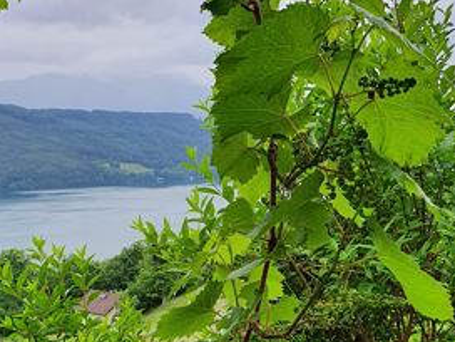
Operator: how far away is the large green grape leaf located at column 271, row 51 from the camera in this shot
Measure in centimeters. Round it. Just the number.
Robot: 79
